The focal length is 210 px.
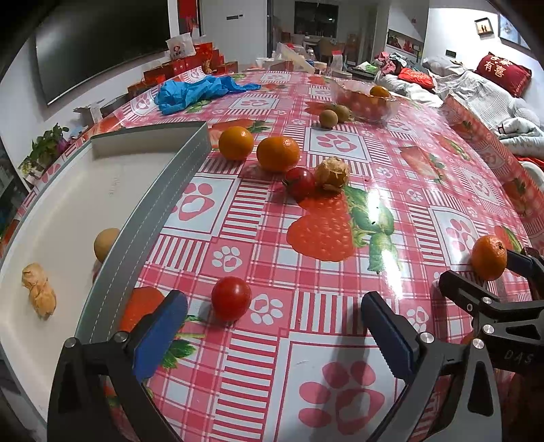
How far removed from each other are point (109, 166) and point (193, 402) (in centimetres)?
27.0

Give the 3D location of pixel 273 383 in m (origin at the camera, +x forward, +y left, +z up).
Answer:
(0.086, 0.000, -0.076)

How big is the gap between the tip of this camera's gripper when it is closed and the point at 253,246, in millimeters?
30

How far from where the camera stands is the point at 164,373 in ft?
0.277

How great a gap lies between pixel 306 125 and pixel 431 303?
0.245 meters

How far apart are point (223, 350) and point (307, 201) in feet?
0.396

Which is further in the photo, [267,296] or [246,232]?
[246,232]

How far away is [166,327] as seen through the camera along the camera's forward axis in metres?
0.078

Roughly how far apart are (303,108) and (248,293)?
301 mm

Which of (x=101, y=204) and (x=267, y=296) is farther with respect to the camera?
(x=101, y=204)

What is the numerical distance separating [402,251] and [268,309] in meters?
0.105

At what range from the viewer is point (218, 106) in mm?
301

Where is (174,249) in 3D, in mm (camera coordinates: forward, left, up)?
(134, 68, -12)

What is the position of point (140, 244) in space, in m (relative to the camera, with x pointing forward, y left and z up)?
(0.118, 0.087, -0.008)

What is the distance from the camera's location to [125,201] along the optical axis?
0.517 feet

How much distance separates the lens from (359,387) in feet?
0.268

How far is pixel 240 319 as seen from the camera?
10.7 cm

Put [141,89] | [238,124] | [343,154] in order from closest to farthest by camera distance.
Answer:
[343,154], [238,124], [141,89]

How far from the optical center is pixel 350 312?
10.9 cm

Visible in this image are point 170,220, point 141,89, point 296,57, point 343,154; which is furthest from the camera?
point 141,89

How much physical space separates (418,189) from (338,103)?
7.60 inches

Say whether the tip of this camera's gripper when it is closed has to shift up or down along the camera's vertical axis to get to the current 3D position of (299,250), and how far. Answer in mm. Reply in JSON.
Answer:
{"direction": "up", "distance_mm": 23}

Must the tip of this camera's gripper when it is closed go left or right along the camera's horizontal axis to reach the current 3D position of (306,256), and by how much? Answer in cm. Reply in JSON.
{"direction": "right", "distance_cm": 2.1}

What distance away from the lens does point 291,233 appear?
14.2 cm

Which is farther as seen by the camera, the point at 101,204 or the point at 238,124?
the point at 238,124

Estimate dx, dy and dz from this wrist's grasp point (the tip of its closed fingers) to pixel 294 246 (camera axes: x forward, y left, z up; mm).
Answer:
(6, -14, 26)

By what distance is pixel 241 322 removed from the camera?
106 millimetres
